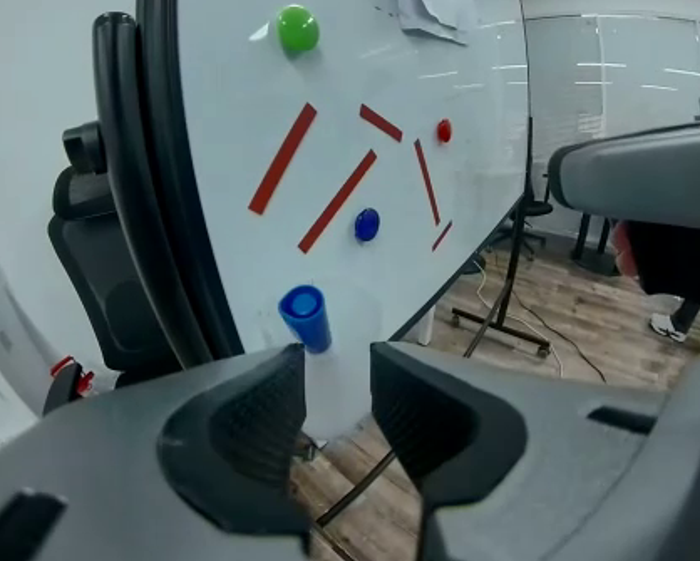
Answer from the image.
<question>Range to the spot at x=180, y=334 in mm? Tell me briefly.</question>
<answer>Roughly 126mm.</answer>
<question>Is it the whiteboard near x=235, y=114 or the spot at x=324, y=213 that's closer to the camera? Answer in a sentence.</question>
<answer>Pretty sure it's the whiteboard near x=235, y=114.</answer>
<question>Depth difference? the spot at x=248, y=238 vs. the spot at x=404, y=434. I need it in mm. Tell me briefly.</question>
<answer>60mm more distance.</answer>
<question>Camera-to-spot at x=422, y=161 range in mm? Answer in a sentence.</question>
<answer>The spot at x=422, y=161 sits about 256mm away.</answer>
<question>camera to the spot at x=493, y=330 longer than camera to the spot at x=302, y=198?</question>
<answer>yes</answer>
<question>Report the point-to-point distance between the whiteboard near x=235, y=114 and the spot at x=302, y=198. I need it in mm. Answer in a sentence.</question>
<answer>My estimate is 69mm.</answer>
